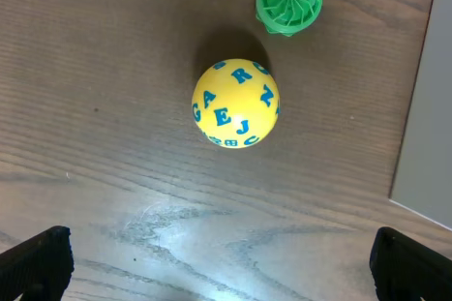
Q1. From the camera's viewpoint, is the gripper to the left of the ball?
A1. Yes.

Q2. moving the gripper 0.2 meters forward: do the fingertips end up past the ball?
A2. Yes.

